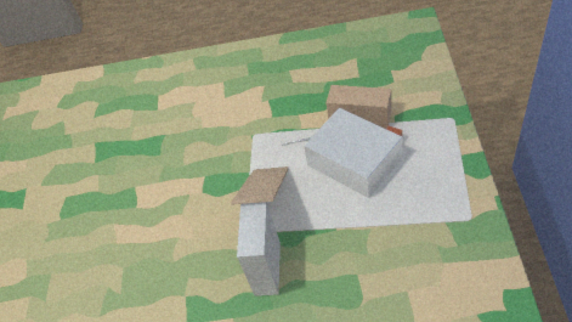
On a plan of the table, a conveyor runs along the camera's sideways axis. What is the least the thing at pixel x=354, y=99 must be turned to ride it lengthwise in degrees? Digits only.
14
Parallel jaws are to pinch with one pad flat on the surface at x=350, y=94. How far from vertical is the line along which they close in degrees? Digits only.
0
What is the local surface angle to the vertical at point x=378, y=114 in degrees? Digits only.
0
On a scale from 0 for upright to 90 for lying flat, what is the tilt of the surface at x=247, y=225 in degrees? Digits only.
90
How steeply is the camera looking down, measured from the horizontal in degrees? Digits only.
50
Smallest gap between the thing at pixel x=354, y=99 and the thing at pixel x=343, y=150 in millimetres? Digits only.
8
